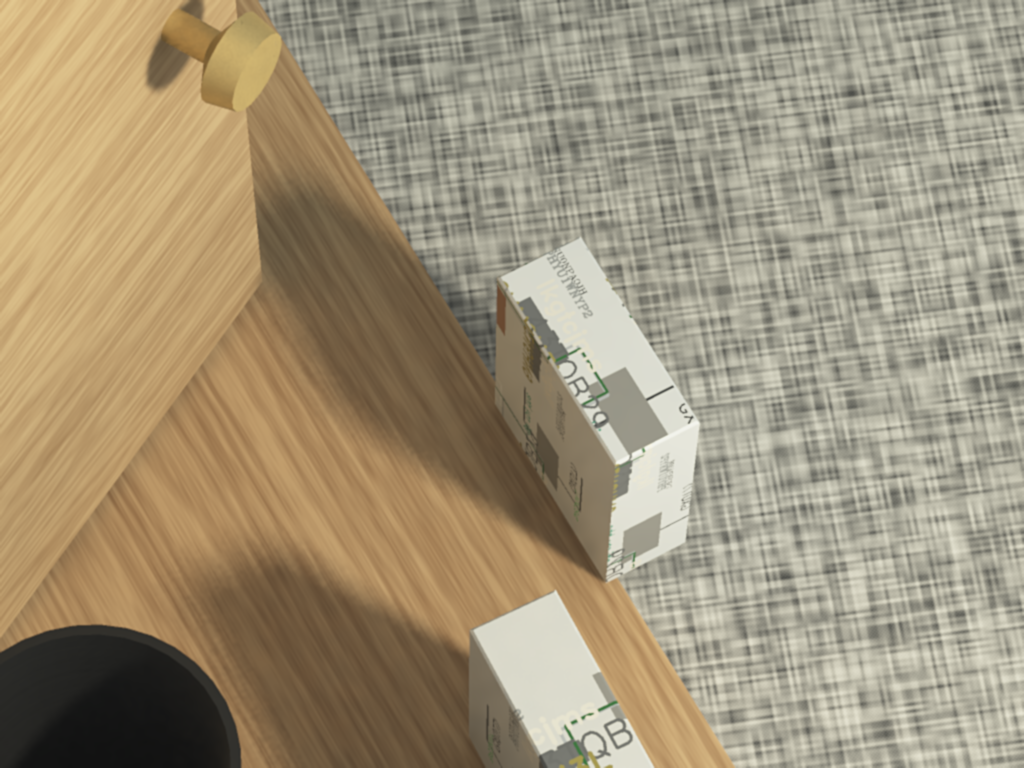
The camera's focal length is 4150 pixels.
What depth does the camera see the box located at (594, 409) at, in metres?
around 1.21 m

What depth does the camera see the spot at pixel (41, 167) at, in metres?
around 1.09 m

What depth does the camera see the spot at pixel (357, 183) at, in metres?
around 1.34 m

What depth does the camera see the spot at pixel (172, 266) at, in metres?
around 1.23 m

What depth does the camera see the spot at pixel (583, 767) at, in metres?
around 1.16 m

